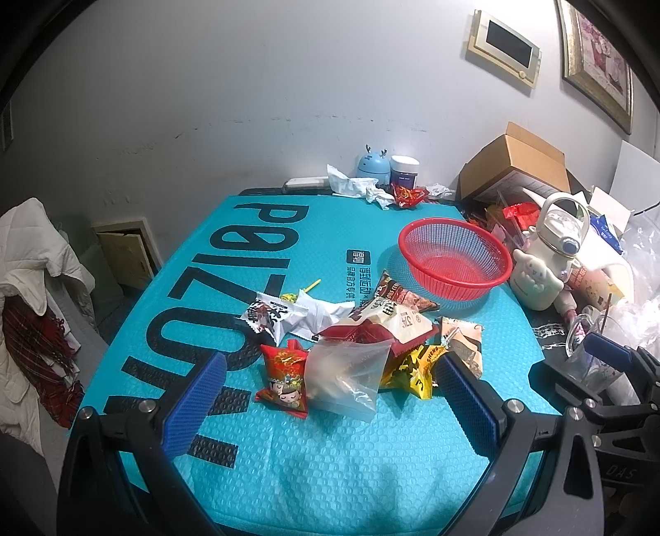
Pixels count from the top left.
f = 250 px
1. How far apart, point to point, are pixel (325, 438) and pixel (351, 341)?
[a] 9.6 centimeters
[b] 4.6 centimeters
[a] 9.6 centimeters
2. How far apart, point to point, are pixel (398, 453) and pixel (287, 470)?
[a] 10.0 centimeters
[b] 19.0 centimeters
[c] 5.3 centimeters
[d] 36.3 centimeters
[a] 10.0 centimeters
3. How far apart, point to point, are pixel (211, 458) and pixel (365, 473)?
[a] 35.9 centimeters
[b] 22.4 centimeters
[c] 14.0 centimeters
[c] 14.0 centimeters
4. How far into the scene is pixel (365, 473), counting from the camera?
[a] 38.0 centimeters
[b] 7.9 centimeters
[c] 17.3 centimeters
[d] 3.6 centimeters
[c] 17.3 centimeters
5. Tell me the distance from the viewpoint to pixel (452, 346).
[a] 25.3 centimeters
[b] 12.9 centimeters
[a] 25.3 centimeters
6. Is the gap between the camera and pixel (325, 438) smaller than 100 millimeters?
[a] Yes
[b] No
[b] No
